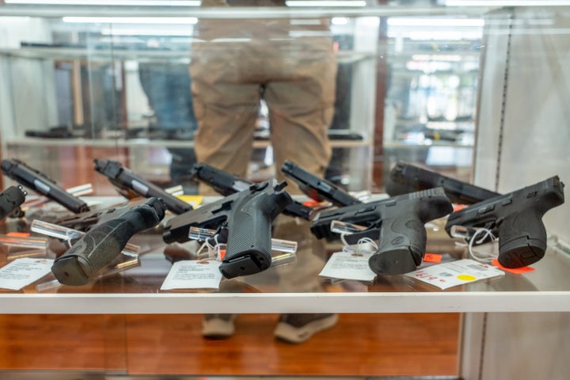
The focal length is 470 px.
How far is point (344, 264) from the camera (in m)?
0.70
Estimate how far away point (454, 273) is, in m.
0.68
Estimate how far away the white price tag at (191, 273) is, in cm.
66.7
